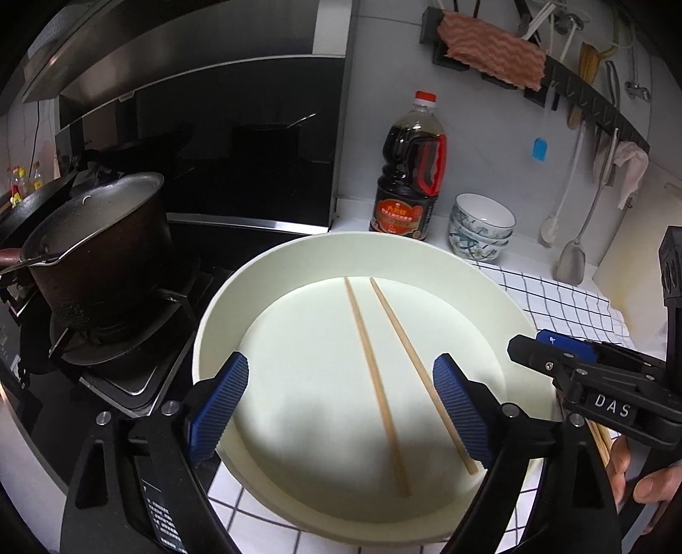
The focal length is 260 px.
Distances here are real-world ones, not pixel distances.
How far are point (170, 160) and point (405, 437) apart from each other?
1.835ft

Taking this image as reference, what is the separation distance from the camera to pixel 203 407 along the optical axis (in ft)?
0.23

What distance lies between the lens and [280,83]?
0.29 m

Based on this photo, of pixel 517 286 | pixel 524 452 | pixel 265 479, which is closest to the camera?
pixel 524 452

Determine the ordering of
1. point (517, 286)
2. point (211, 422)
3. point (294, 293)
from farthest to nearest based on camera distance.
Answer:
1. point (517, 286)
2. point (294, 293)
3. point (211, 422)

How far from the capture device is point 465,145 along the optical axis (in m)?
0.39

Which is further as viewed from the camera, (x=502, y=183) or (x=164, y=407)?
(x=502, y=183)

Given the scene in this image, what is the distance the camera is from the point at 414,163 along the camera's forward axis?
336 millimetres

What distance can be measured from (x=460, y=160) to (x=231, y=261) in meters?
0.43

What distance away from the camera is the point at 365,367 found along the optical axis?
221 mm

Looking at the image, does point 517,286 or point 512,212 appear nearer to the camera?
point 517,286

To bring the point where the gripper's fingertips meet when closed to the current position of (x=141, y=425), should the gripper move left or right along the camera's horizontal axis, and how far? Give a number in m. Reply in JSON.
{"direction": "left", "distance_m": 0.062}

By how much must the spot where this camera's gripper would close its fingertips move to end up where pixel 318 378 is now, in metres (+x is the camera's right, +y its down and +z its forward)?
(-0.019, 0.043, 0.079)

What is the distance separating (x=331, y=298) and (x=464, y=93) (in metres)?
0.41

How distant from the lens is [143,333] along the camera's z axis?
0.19m

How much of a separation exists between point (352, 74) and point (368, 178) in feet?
0.66

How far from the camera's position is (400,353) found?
0.23 meters

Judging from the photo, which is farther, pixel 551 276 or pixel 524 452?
pixel 551 276

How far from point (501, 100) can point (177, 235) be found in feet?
2.12

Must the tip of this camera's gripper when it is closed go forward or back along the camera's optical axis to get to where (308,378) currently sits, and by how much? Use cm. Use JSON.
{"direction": "forward", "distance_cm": 7.8}

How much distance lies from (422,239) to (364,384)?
0.29 m

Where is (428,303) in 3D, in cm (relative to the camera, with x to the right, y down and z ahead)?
(10.2, 2.1, 29.4)

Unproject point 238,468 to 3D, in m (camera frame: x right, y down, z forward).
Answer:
(-0.052, 0.092, 0.101)

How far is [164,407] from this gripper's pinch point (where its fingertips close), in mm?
88

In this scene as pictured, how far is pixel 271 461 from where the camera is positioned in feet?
0.49

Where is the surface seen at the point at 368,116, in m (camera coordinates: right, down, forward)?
(0.046, -0.293, 0.384)

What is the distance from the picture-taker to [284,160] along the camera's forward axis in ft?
1.22
